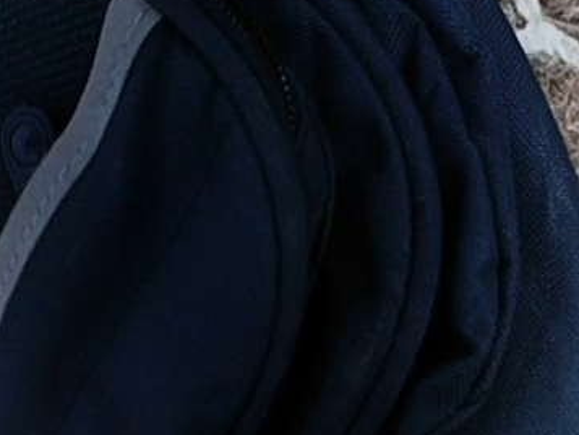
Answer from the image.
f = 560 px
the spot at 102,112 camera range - 0.086m
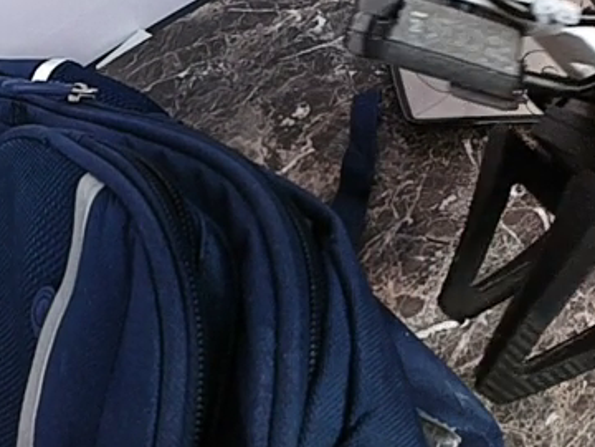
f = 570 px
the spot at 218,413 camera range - 0.092m
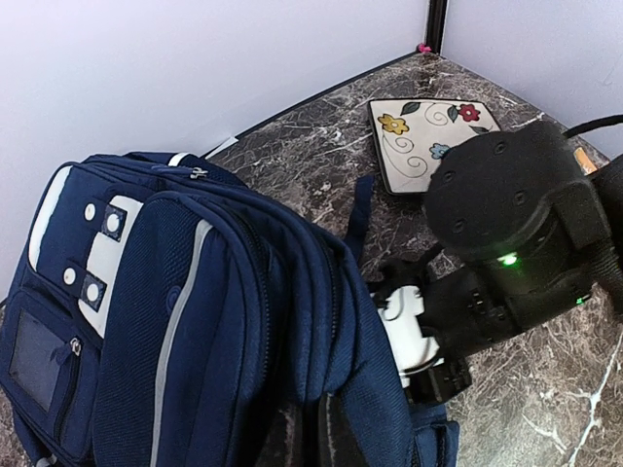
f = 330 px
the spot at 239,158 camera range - 0.479m
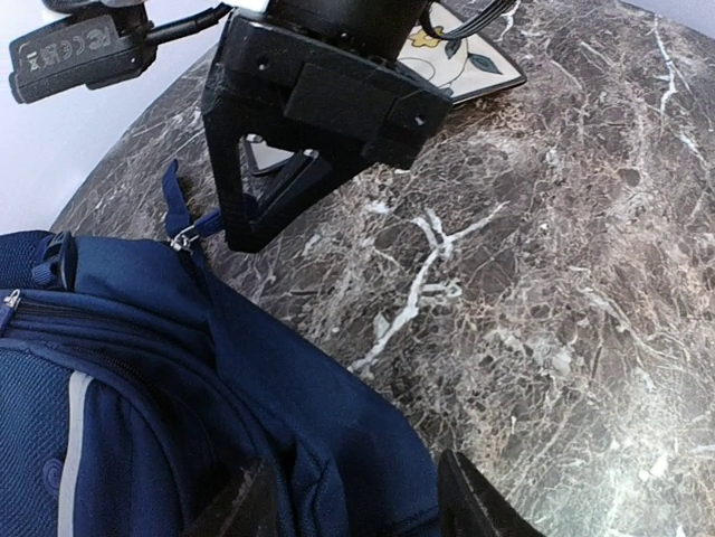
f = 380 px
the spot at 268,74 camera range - 0.083m
